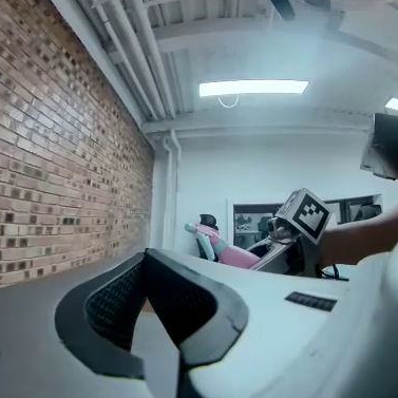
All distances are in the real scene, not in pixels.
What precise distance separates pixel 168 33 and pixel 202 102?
1.41m

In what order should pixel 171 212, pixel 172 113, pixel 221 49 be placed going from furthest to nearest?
pixel 171 212 → pixel 172 113 → pixel 221 49

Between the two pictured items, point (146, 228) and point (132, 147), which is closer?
point (132, 147)

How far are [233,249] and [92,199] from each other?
1148 mm

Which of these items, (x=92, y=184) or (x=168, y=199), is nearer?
(x=92, y=184)

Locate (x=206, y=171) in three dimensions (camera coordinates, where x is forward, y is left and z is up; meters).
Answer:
(2.744, -0.134, 0.463)

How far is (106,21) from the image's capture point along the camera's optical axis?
58.3 cm

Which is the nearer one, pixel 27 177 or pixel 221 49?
pixel 27 177

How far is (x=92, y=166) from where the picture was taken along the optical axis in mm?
1007

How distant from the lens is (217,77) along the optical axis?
185.1 centimetres

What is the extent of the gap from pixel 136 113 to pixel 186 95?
883 millimetres

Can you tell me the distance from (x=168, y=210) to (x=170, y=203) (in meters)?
0.12

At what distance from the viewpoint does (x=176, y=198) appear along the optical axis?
2.52 meters

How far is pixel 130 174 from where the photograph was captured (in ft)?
5.79

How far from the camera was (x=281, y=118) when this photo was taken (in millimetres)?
2231

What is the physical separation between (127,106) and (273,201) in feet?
8.73

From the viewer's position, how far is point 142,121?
6.767 ft

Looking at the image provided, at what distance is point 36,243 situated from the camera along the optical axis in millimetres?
549

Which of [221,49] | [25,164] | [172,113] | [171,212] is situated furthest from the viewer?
[171,212]

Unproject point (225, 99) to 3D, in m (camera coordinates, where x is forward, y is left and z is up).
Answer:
(2.251, -0.491, 1.508)

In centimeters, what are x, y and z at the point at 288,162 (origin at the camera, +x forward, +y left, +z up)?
(278.6, -161.7, 58.9)

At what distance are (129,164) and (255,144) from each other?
2.21m

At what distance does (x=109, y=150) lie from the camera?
1243 mm
